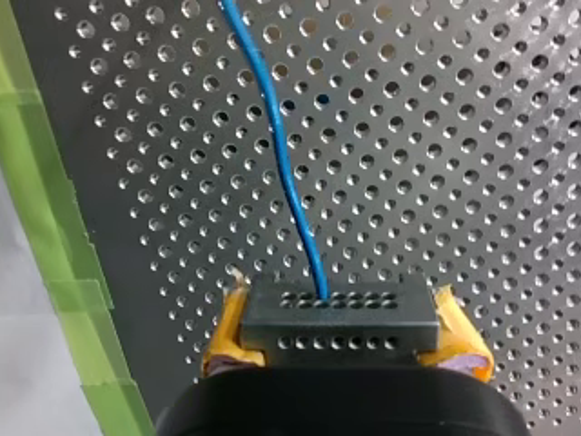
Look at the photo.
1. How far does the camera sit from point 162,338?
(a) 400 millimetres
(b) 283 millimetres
(a)
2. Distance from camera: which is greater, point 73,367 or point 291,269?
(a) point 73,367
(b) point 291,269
(a)
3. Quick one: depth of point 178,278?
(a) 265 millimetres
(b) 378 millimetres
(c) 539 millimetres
(b)
